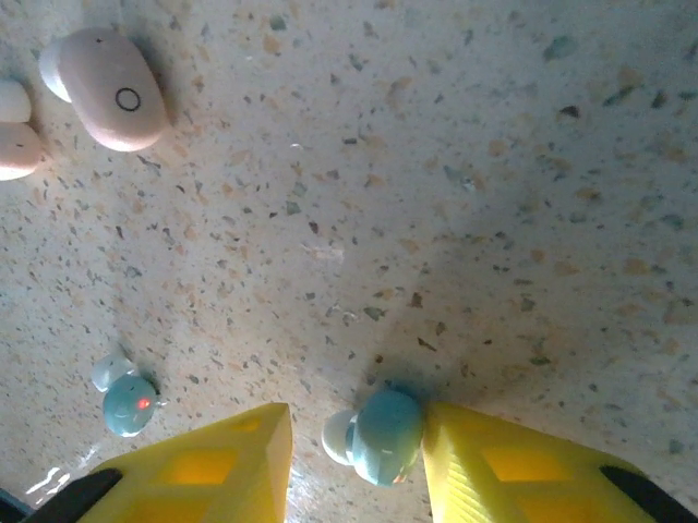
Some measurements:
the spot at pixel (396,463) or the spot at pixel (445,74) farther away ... the spot at pixel (396,463)
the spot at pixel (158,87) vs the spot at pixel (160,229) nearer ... the spot at pixel (158,87)
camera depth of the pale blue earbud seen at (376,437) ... 0.084m
